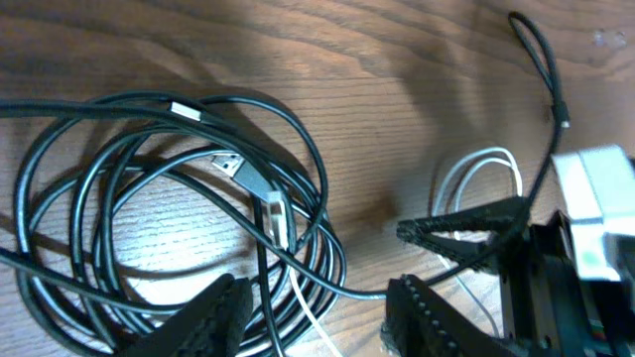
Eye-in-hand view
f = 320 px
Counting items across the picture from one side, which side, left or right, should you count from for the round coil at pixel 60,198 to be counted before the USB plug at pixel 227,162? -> left
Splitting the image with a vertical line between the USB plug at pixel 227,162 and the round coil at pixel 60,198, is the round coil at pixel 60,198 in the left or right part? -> left
